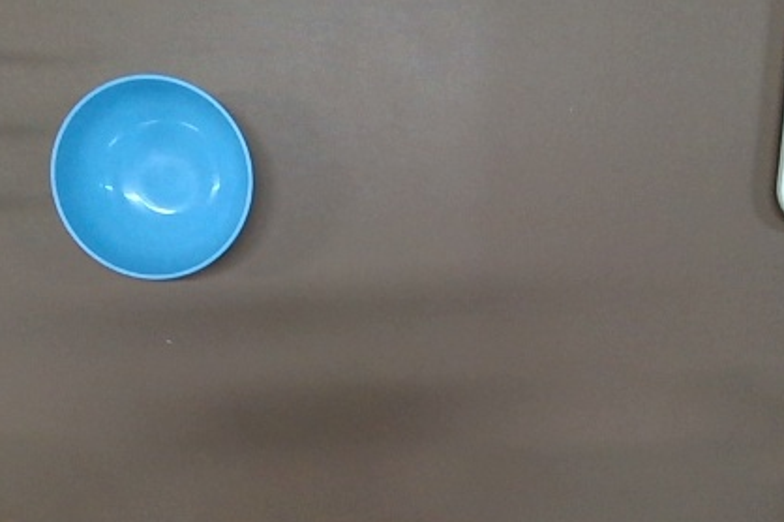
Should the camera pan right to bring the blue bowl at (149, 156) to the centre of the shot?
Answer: No
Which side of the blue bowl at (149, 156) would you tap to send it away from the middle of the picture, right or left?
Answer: Right
